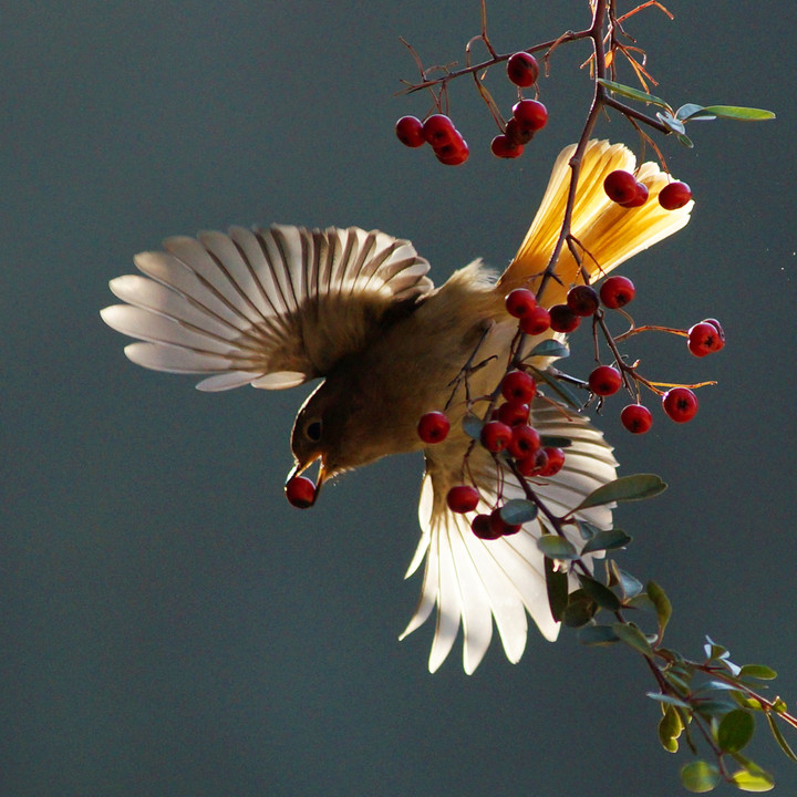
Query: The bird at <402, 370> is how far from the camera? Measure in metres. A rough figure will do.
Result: 0.43 metres.
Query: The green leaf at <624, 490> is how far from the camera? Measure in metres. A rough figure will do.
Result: 0.32 metres.
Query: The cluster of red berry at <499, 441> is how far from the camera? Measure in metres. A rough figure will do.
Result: 0.31 metres.
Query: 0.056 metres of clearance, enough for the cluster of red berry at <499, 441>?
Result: Yep.
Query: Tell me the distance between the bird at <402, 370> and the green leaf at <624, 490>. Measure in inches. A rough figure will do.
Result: 5 inches.
